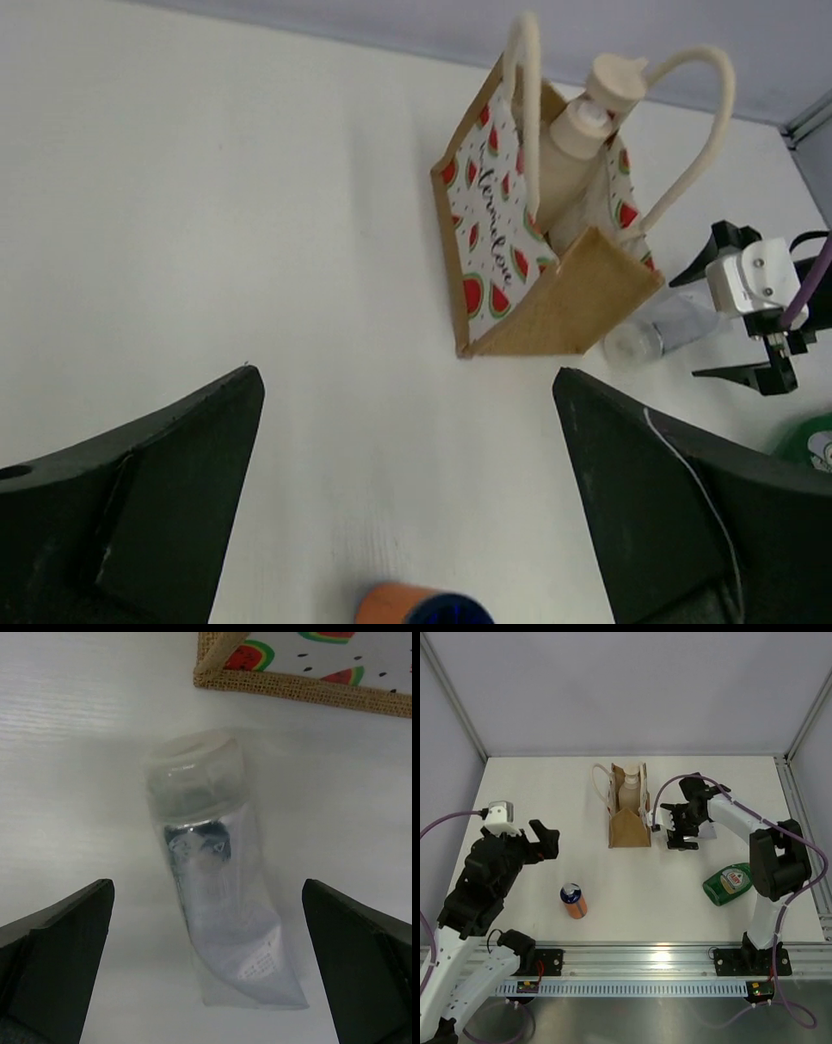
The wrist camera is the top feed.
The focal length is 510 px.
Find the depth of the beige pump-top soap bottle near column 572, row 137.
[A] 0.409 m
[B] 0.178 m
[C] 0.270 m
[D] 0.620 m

[A]

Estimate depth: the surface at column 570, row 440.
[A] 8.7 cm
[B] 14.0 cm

[B]

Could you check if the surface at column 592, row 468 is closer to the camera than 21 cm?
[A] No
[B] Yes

[B]

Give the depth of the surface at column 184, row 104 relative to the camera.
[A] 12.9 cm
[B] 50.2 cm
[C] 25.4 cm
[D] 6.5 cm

[B]

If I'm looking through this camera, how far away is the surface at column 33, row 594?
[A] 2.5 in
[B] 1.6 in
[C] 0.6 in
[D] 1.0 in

[A]

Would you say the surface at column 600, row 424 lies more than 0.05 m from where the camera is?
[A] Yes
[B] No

[A]

